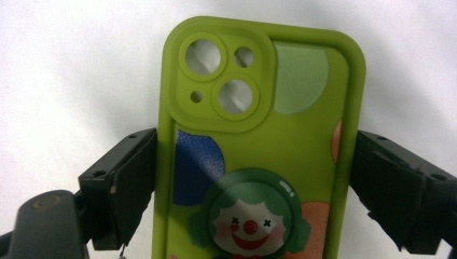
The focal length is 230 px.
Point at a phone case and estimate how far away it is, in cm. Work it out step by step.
Location: (262, 89)
Endpoints: (158, 136), (353, 150)
Span in the image = sqrt((353 - 158)^2 + (150 - 136)^2) = 196 px
True span: about 6.8 cm
Depth = focal length * true span / span in the image = 230 * 6.8 / 196 = 8.0 cm
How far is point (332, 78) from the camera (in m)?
0.087
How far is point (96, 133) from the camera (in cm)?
9.9
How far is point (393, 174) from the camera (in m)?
0.066
